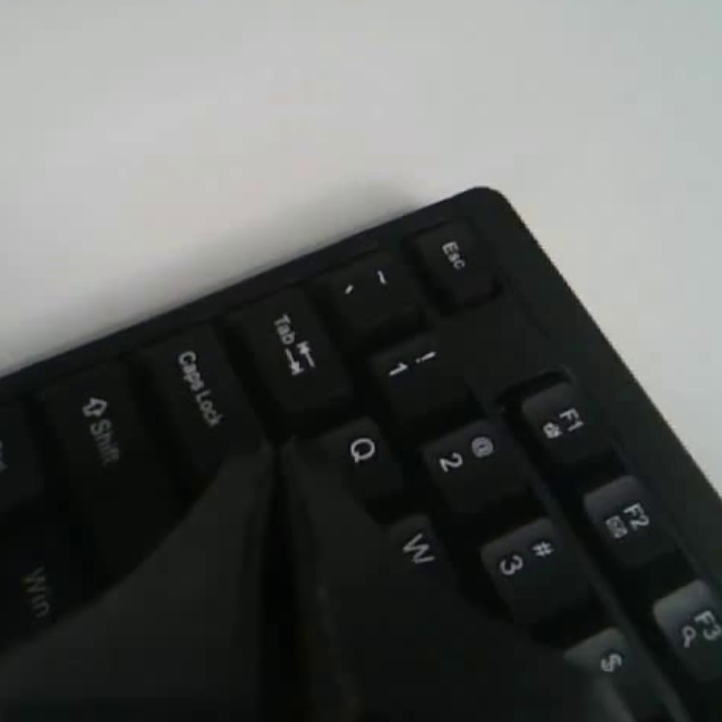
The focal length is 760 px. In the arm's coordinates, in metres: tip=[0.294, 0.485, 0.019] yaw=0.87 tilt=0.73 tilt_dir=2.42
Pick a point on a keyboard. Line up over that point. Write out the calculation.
Keyboard: pixel (426, 347)
Where the gripper would land: (268, 549)
Gap right in the picture: about 0.029 m
Gap up in the picture: about 0.036 m
Picture right, in the arm's axes = (cos(yaw), sin(yaw)) = (cos(0.87), sin(0.87)) = (0.645, 0.764)
Picture up, in the arm's axes = (-sin(yaw), cos(yaw)) = (-0.764, 0.645)
Move = gap right * picture right + gap up * picture up = 0.029 * (0.645, 0.764) + 0.036 * (-0.764, 0.645) = (-0.009, 0.045) m
New position = tip + move = (0.294, 0.485) + (-0.009, 0.045) = (0.285, 0.530) m
Distance to move = sqrt((-0.009)^2 + 0.045^2) = 0.046 m
Lined up to begin with (within 0.02 m)? 0.046 >= 0.02, so no
